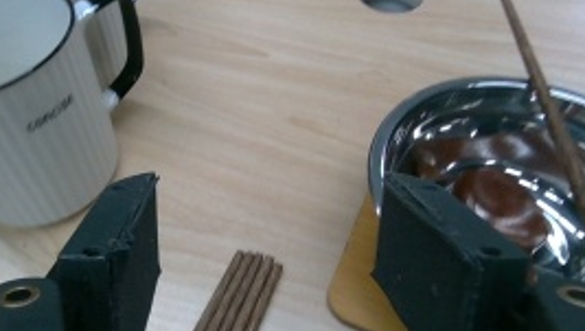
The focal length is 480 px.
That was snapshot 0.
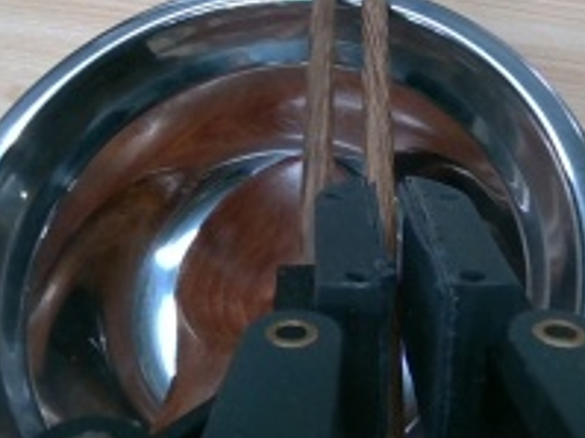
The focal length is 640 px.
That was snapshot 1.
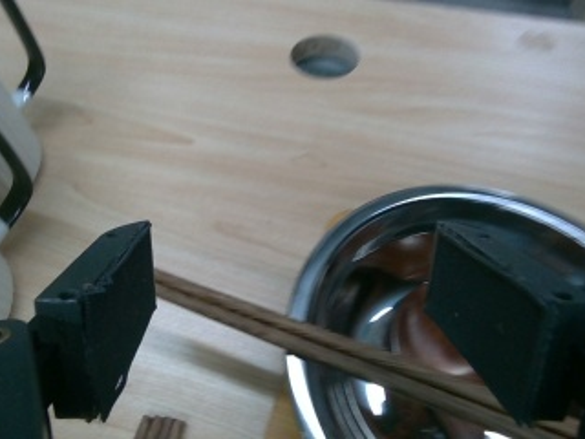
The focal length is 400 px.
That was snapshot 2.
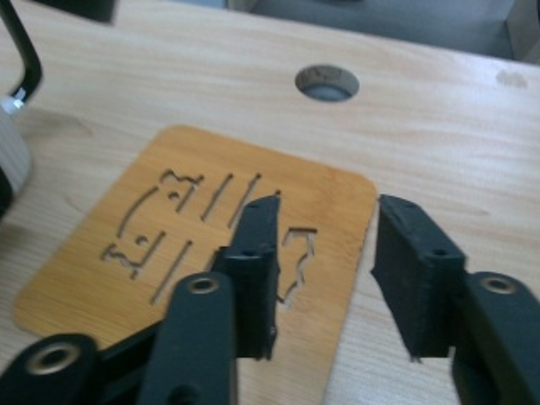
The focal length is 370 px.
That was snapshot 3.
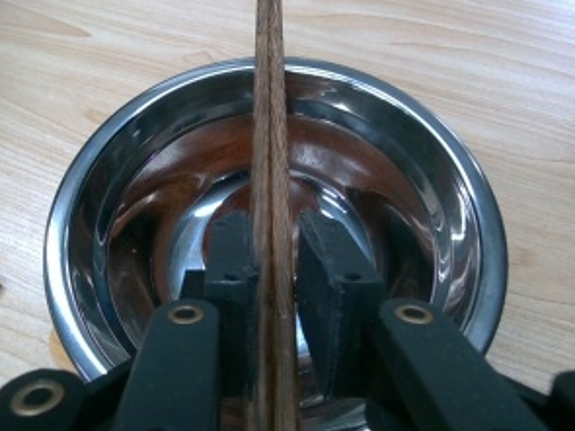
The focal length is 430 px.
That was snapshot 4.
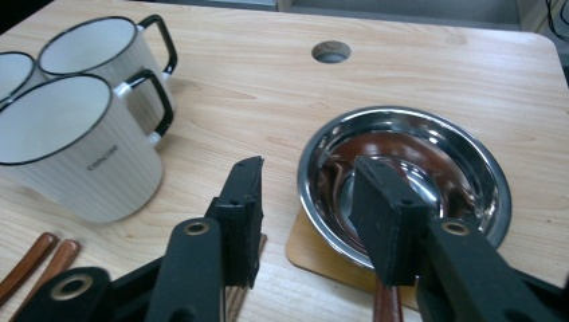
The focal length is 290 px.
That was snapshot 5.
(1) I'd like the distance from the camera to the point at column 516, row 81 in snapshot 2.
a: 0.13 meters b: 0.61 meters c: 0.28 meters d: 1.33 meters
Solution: c
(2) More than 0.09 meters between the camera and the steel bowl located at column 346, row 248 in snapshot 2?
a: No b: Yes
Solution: b
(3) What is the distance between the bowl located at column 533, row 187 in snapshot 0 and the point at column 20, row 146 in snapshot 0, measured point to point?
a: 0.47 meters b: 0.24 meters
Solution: b
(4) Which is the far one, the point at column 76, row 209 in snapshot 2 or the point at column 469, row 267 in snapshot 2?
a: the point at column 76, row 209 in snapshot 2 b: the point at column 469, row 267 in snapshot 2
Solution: a
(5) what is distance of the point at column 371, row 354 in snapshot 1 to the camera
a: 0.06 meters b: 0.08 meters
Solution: b
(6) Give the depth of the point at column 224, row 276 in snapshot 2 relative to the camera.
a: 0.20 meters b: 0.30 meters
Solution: a
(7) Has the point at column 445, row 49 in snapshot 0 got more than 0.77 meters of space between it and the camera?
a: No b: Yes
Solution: a
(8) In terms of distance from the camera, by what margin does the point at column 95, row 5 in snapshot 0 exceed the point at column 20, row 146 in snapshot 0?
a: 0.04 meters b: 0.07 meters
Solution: a
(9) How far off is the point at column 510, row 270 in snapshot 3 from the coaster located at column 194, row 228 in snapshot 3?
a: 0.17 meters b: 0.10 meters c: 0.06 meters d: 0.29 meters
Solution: a
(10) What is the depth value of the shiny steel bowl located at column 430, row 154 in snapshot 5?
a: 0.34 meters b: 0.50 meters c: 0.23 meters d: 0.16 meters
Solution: c
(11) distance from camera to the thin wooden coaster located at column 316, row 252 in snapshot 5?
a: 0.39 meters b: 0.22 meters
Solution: b
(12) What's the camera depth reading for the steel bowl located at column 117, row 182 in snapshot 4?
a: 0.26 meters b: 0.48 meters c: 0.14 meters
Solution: c
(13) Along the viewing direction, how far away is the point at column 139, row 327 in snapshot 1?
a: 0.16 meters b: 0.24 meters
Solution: a
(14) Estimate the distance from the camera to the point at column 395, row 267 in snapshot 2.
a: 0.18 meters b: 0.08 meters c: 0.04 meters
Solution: a
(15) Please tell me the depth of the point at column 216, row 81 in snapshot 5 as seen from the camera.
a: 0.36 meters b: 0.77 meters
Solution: a
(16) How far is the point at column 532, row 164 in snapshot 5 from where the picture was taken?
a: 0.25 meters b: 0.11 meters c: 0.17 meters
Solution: a
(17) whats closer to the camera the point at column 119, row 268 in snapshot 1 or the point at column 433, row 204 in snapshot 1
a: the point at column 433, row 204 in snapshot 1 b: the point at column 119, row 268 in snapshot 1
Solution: a
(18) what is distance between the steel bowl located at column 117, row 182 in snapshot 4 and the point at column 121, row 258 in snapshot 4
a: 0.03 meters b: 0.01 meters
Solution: a
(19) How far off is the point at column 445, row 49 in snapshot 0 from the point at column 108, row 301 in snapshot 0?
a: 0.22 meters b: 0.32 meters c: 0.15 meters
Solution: b
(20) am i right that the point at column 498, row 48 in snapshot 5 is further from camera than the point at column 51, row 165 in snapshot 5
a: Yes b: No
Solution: a
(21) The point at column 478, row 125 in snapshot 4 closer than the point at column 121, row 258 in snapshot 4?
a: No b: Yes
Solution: a
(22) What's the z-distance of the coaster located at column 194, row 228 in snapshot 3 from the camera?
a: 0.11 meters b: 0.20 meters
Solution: b
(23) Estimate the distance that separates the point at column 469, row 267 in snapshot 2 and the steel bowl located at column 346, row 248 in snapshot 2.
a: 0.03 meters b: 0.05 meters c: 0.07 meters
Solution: c
